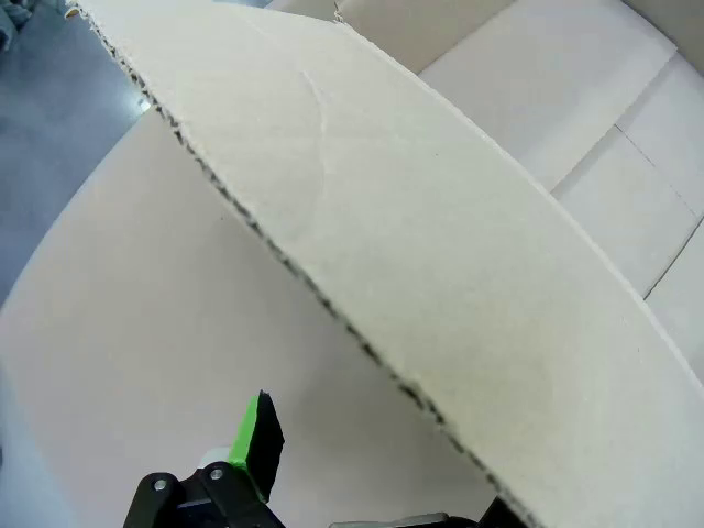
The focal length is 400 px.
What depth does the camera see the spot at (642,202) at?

Approximately 21.6 centimeters.

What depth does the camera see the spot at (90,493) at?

Approximately 28.5 centimeters.

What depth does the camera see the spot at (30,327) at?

Approximately 32.0 centimeters.

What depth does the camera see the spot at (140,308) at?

Approximately 28.8 centimeters.

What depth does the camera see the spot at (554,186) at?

Approximately 23.1 centimeters.

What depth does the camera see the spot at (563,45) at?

Approximately 23.9 centimeters.

